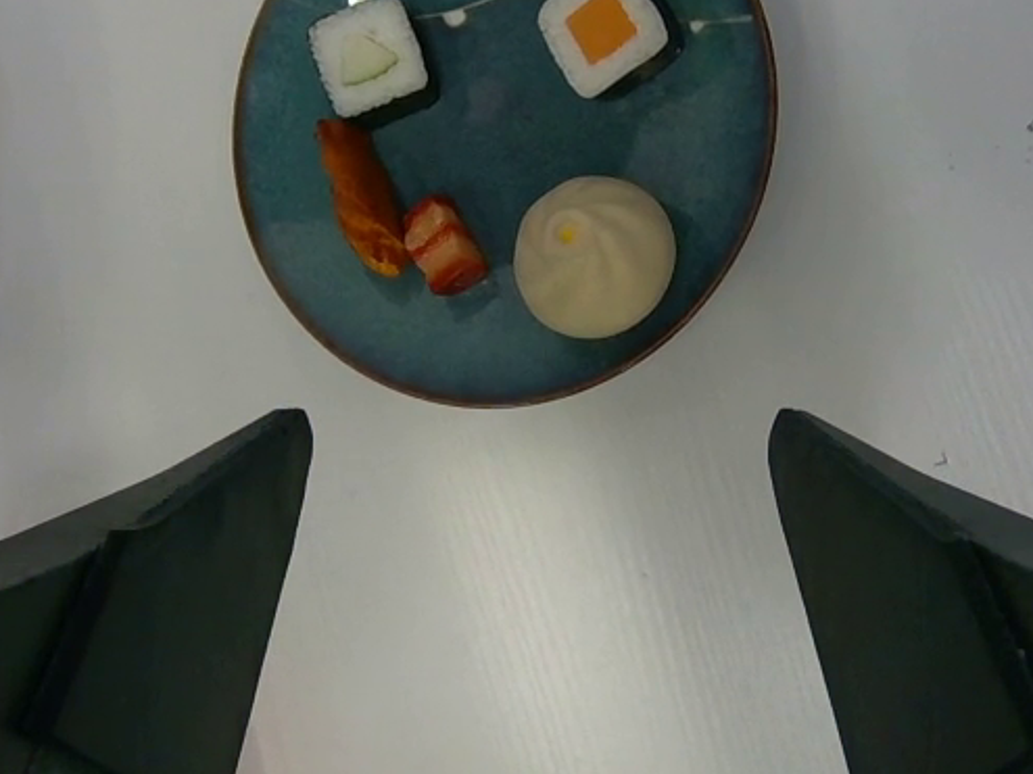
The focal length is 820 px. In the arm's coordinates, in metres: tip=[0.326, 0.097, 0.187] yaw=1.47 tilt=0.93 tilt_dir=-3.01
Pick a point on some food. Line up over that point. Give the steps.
Food: at (595, 251)
Spot straight below the gripper: (675, 385)
Offset right in the picture ~ -0.019 m
Offset up in the picture ~ 0.047 m
Picture right, in the arm's axes = (cos(yaw), sin(yaw)) = (cos(1.47), sin(1.47)) = (0.101, 0.995)
Picture up, in the arm's axes = (-sin(yaw), cos(yaw)) = (-0.995, 0.101)
Move = offset right * picture right + offset up * picture up = -0.019 * (0.101, 0.995) + 0.047 * (-0.995, 0.101) = (-0.049, -0.014) m
Target = tip + move = (0.326, 0.097) + (-0.049, -0.014) = (0.277, 0.083) m
Distance to move = sqrt((-0.049)**2 + (-0.014)**2) = 0.051 m
Lined up already (within 0.02 m)? 0.051 >= 0.02, so no
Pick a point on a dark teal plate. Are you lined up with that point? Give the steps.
Dark teal plate: at (508, 132)
Spot straight below the gripper: (675, 385)
Offset right in the picture ~ -0.063 m
Offset up in the picture ~ 0.100 m
Picture right, in the arm's axes = (cos(yaw), sin(yaw)) = (cos(1.47), sin(1.47)) = (0.101, 0.995)
Picture up, in the arm's axes = (-sin(yaw), cos(yaw)) = (-0.995, 0.101)
Move = offset right * picture right + offset up * picture up = -0.063 * (0.101, 0.995) + 0.100 * (-0.995, 0.101) = (-0.106, -0.053) m
Target = tip + move = (0.326, 0.097) + (-0.106, -0.053) = (0.220, 0.044) m
Distance to move = sqrt((-0.106)**2 + (-0.053)**2) = 0.119 m
Lined up (within 0.02 m)? 0.119 >= 0.02, so no
